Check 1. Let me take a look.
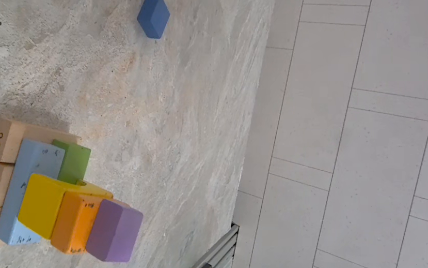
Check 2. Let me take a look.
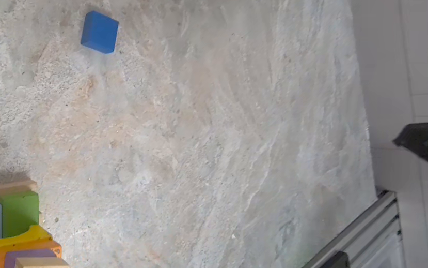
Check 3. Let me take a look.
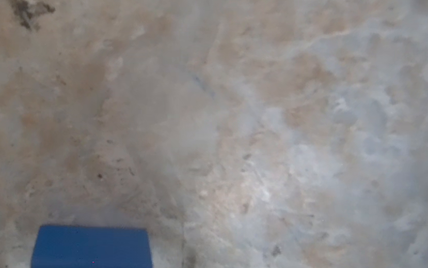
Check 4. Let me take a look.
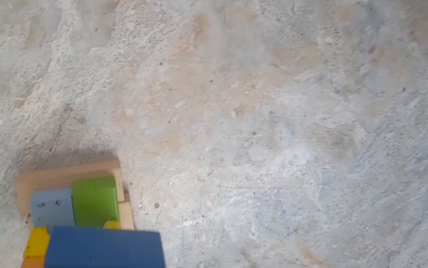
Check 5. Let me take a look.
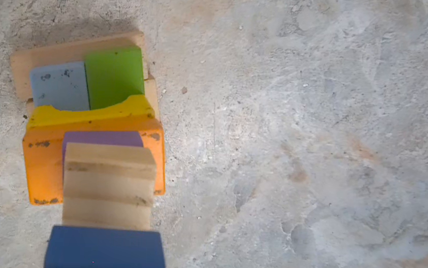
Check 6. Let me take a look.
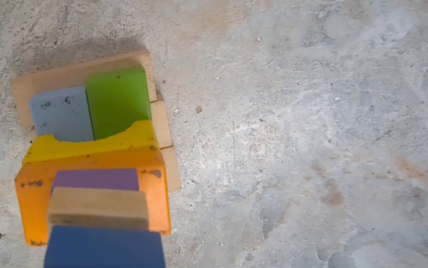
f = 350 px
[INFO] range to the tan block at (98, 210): 10.1 cm.
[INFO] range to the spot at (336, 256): 25.7 cm.
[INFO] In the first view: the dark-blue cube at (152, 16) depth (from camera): 32.0 cm.
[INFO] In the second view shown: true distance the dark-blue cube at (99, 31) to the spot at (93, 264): 20.8 cm.
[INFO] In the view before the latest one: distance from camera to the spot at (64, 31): 18.0 cm.
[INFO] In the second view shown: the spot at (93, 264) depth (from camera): 32.7 cm.
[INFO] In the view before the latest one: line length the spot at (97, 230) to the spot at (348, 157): 20.9 cm.
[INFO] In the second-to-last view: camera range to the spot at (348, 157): 26.9 cm.
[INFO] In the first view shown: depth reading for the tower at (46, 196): 18.7 cm.
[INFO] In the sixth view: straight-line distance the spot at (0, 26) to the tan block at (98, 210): 12.4 cm.
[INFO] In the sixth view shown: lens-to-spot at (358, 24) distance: 21.1 cm.
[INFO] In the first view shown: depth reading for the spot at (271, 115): 92.4 cm.
